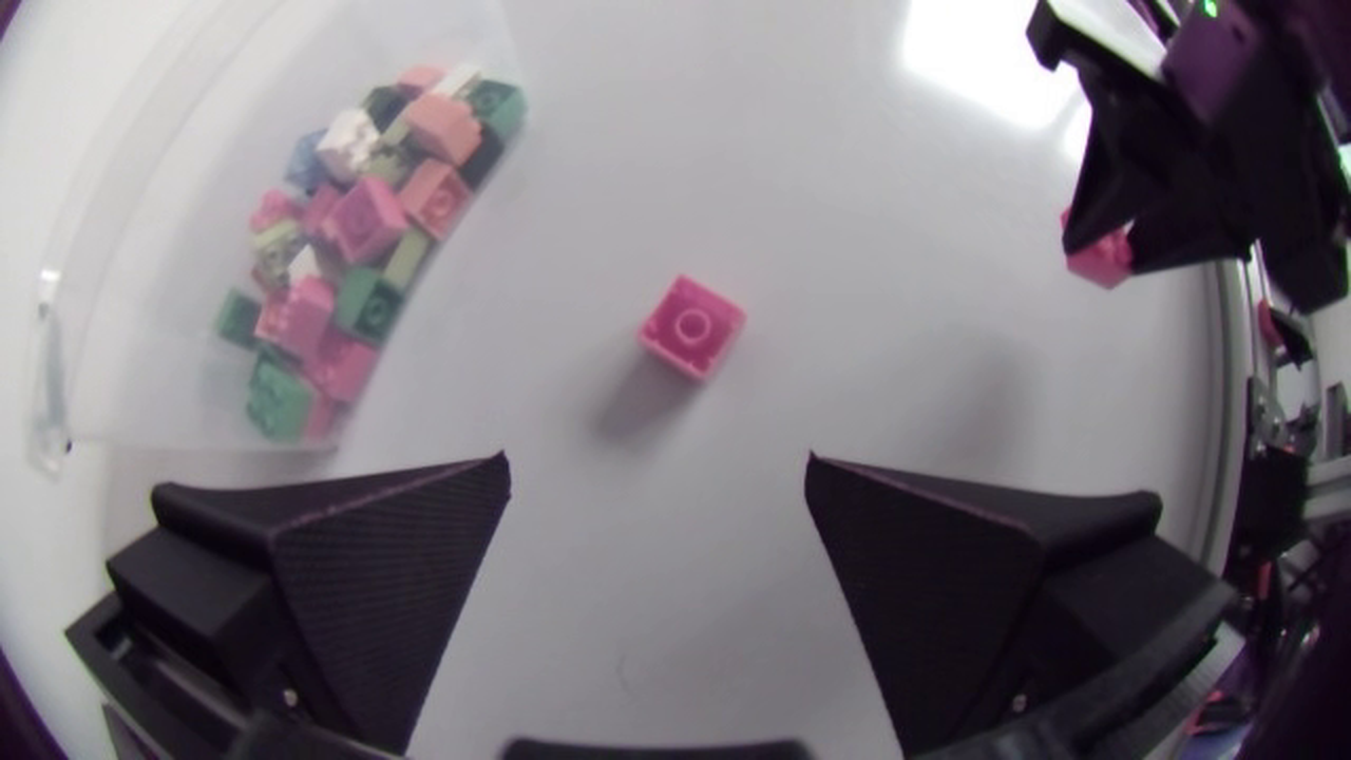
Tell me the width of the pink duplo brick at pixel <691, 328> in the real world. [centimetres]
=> Edge to edge, the pink duplo brick at pixel <691, 328> spans 3.2 centimetres.
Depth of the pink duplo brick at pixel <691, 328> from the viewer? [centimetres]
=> The pink duplo brick at pixel <691, 328> is at a depth of 18.4 centimetres.
